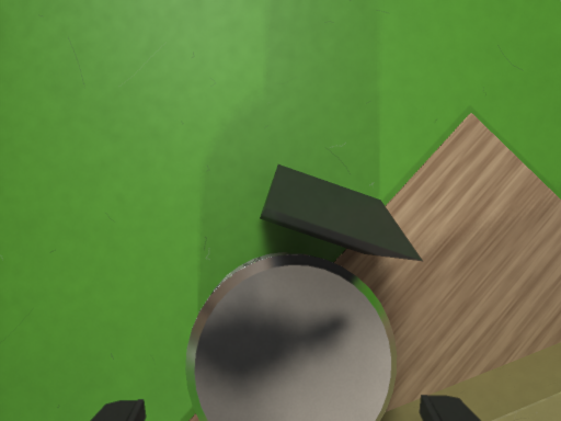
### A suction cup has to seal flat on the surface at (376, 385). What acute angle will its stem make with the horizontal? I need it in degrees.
90

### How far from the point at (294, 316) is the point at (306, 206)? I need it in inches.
2

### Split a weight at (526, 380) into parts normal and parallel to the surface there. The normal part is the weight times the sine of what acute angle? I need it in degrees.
0

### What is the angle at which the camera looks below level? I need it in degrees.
83

